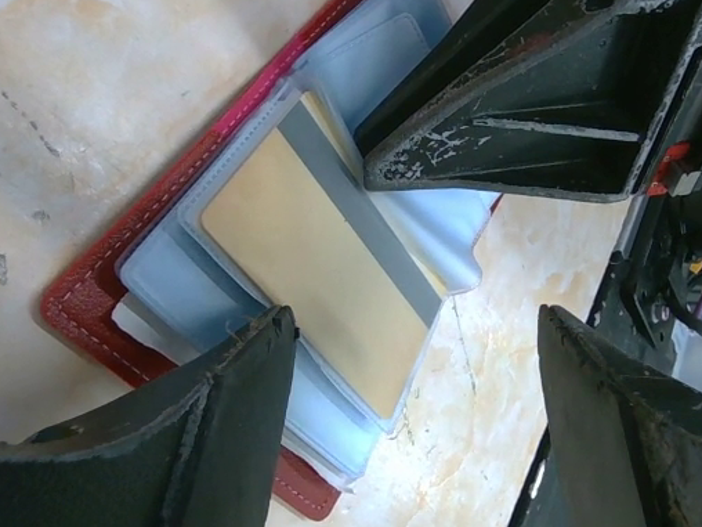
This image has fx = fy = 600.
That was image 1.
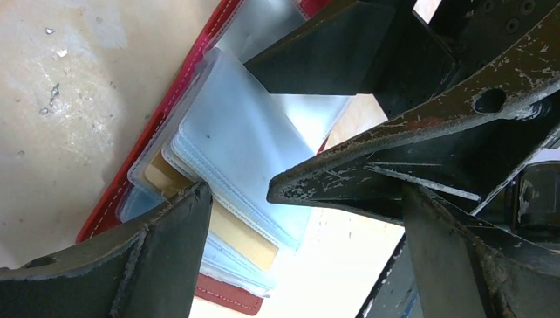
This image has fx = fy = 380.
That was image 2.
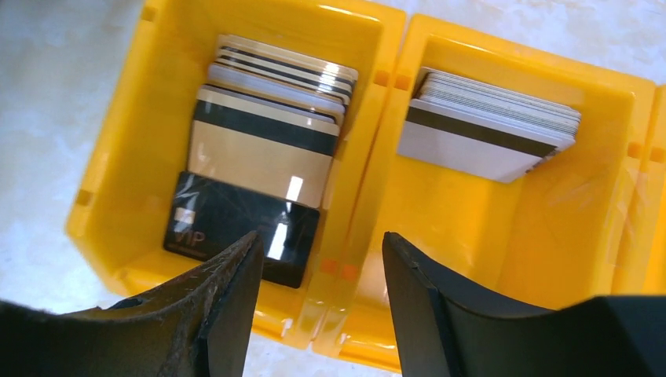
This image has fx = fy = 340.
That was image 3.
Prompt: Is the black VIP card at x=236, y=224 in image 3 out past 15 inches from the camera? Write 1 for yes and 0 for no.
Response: 0

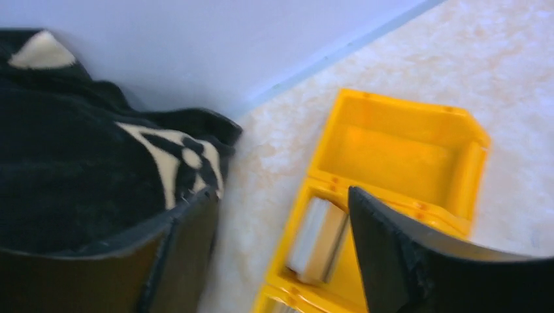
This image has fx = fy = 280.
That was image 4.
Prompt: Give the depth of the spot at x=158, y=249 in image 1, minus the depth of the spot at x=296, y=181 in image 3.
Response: -2.5 inches.

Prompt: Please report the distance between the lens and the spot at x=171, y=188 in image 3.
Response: 8.2 inches.

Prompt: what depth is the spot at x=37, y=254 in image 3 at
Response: 8.8 inches.

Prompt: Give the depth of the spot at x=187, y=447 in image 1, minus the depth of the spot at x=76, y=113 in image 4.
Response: -7.4 inches.

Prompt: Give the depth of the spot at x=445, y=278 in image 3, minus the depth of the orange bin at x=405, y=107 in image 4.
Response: -8.8 inches.

